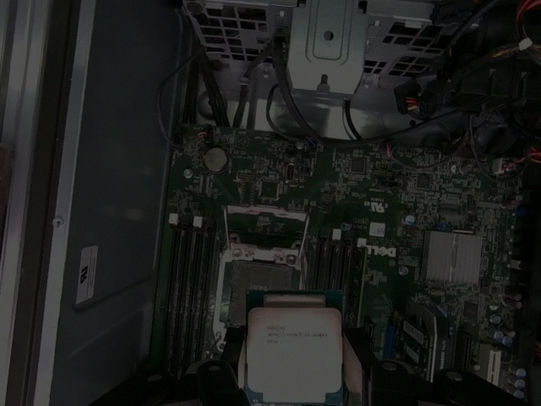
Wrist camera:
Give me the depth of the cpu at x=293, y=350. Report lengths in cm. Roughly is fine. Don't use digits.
Fifteen centimetres.
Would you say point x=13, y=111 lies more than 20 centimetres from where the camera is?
Yes.
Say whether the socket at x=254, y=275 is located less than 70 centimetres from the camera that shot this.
Yes.
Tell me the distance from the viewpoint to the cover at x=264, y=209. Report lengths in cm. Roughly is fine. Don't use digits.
Twenty-three centimetres.
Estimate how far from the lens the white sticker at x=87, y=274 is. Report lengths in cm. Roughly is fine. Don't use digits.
Eighteen centimetres.
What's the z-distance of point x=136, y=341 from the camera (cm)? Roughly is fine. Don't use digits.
Twenty-seven centimetres.
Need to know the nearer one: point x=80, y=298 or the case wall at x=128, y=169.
Point x=80, y=298.
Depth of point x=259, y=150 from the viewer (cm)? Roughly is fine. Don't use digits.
Twenty-nine centimetres.
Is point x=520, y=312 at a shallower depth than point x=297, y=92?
No.
